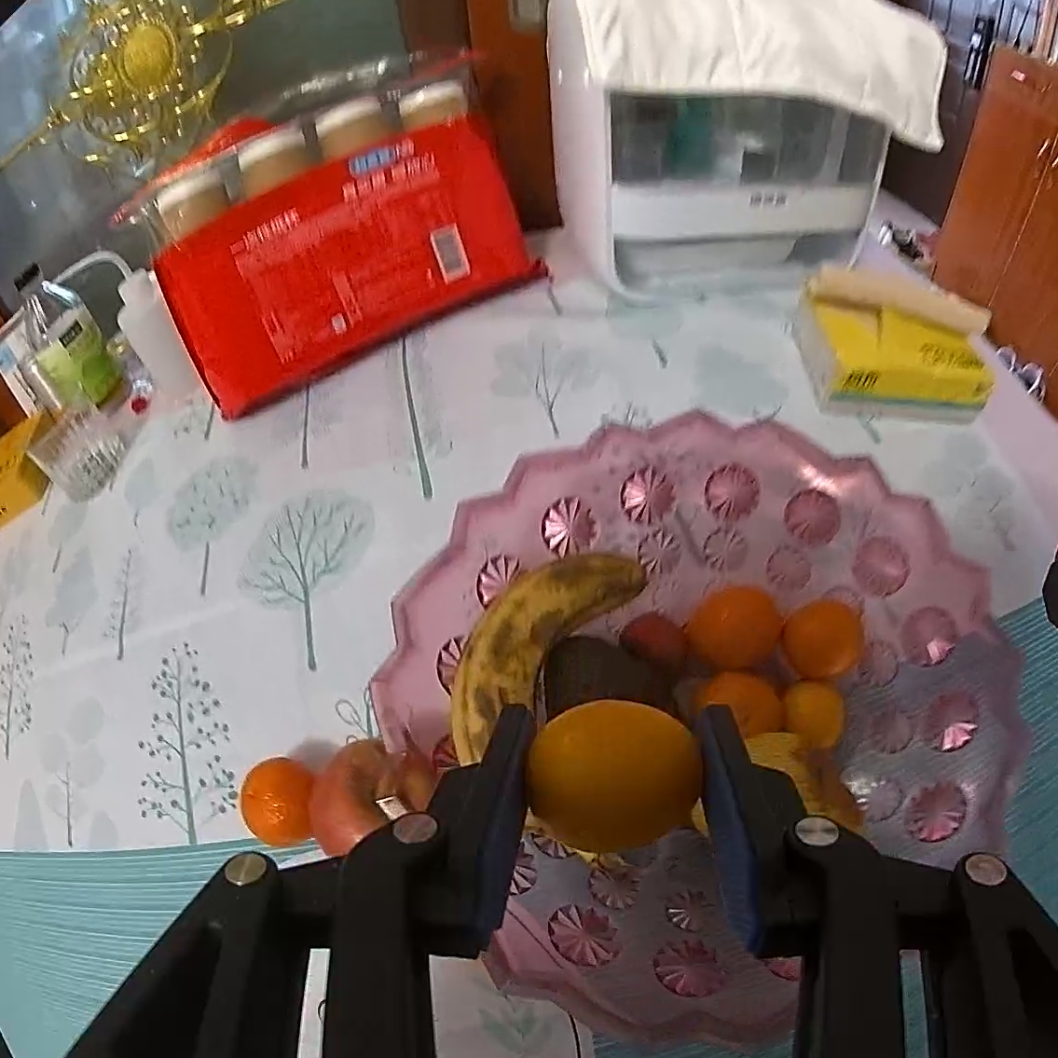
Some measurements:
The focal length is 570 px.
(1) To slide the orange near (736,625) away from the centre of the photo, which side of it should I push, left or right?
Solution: left
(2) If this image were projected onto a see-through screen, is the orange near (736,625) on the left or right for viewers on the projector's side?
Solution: right
